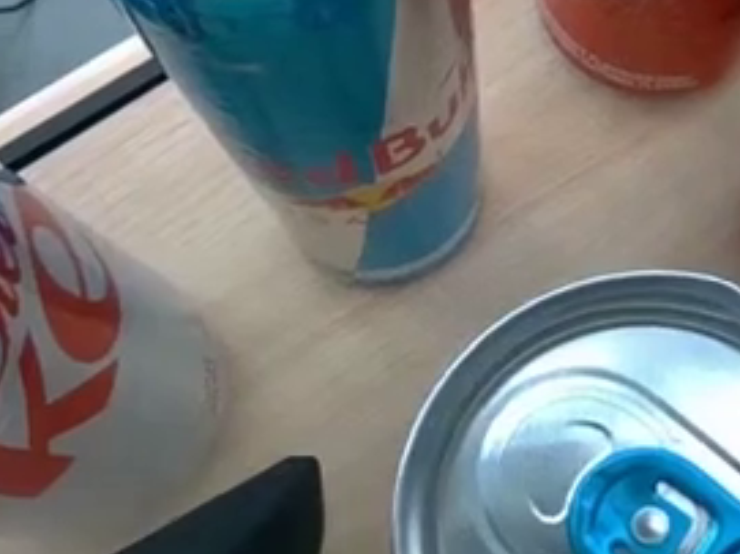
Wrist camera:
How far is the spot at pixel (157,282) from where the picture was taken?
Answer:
approx. 0.203 m
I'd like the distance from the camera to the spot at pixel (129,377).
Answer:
approx. 0.166 m
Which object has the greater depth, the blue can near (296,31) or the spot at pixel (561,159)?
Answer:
the spot at pixel (561,159)
